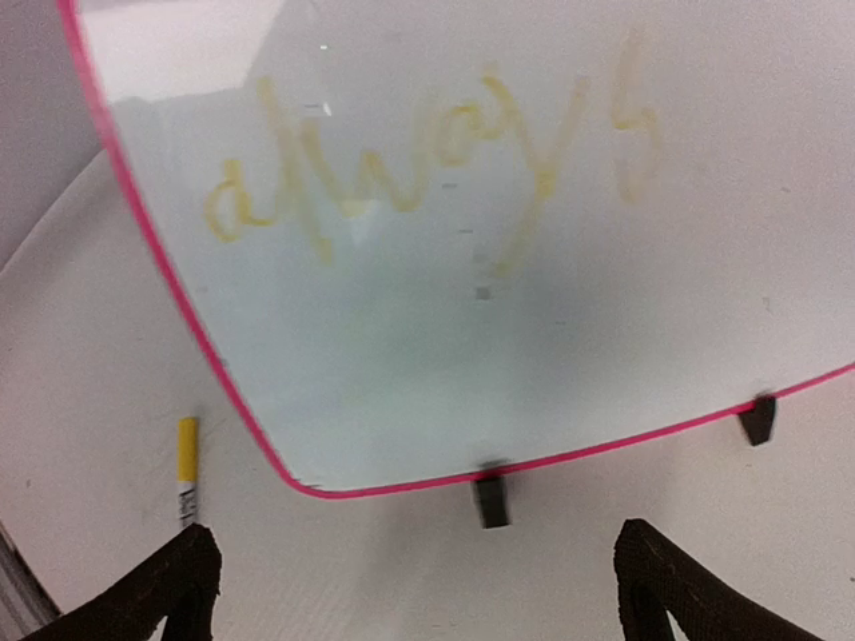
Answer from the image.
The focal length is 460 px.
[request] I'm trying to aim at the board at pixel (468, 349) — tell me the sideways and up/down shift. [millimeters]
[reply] Right: 17 mm, then up: 2 mm.
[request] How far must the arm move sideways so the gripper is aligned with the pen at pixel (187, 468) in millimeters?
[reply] Left: 149 mm.
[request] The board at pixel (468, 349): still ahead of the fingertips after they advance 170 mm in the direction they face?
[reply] No.
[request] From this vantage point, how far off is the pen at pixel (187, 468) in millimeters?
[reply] Roughly 260 mm.
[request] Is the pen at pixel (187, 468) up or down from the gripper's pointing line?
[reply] Down.
